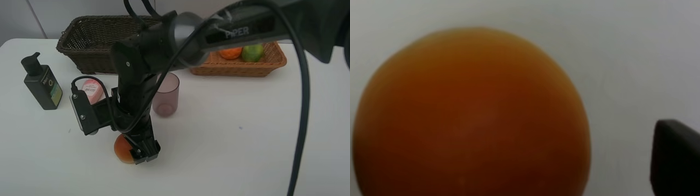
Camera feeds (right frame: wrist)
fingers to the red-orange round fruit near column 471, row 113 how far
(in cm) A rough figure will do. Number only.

2

